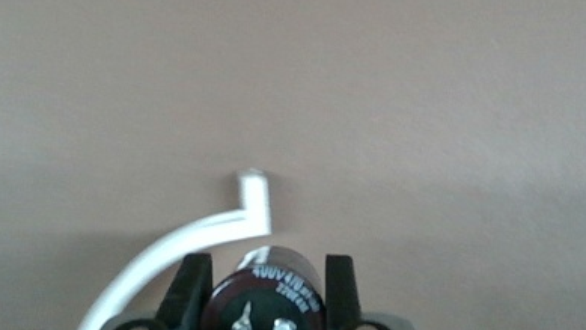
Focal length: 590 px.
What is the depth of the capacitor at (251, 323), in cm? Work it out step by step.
Real size ≈ 2.8 cm
Endpoints: (201, 323), (326, 323)
Size in pixels = 326 − 201 = 125 px
Depth = focal length × real size / size in pixels = 590 × 2.8 / 125 = 13.2 cm
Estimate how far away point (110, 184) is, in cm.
26.6
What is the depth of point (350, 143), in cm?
28.2
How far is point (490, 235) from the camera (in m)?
0.284
